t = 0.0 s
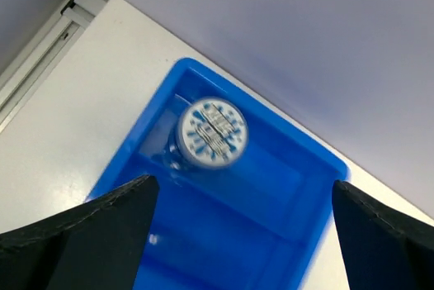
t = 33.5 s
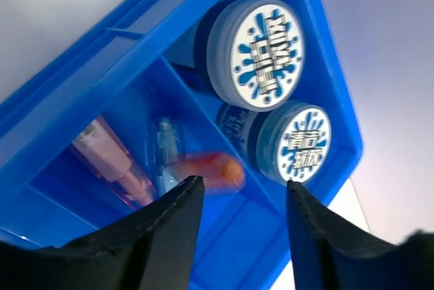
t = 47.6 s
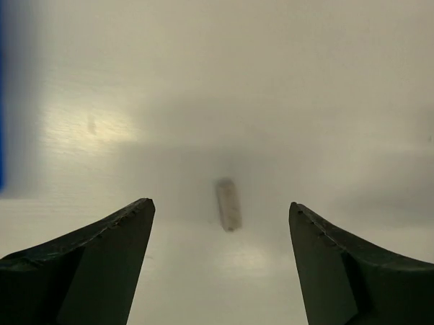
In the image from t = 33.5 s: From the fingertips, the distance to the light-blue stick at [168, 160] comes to 9.9 centimeters.
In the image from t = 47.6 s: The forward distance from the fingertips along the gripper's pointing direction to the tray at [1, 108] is 12.6 centimeters.
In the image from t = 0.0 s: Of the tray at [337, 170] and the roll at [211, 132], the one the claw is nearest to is the roll.
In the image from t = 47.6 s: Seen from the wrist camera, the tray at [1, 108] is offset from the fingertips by 20.5 centimeters left.
